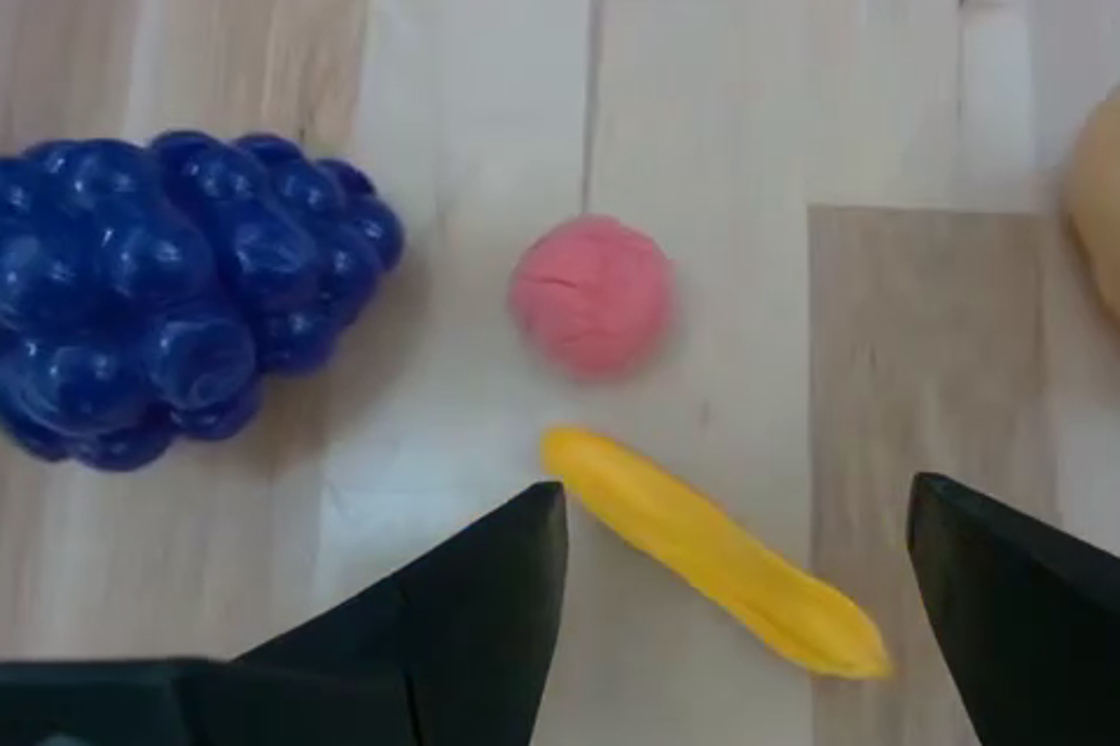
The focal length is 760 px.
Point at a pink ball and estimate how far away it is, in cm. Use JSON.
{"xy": [592, 279], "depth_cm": 12.2}
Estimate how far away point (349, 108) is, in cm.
14.6
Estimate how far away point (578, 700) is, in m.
0.131
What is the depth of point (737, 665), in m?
0.133
